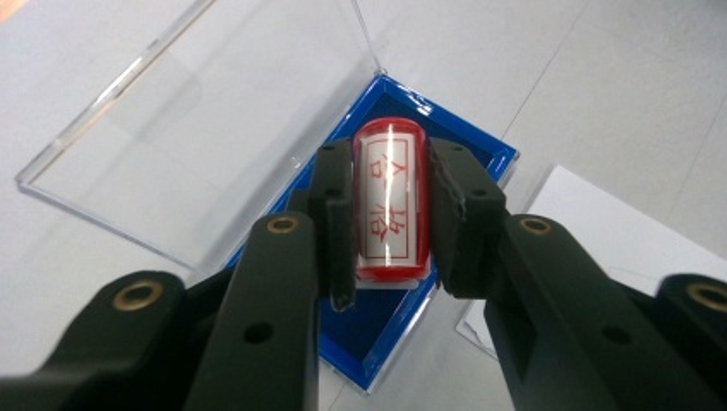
1. Of the red stamp at [391, 201] and the blue box at [403, 334], which has the smaller depth?
the red stamp
2. Of pixel [470, 288] and pixel [270, 98], which is a longer way from the camera?
pixel [270, 98]
3. Let me know the depth of pixel [138, 226].
156mm
4. For the log: distance between the blue box at [403, 334] and the red stamp at [391, 201]?
85mm
5. Has pixel [48, 71] got more than 100mm of space between it and the camera? True or false?
true
6. what depth is pixel [381, 137] at
106mm
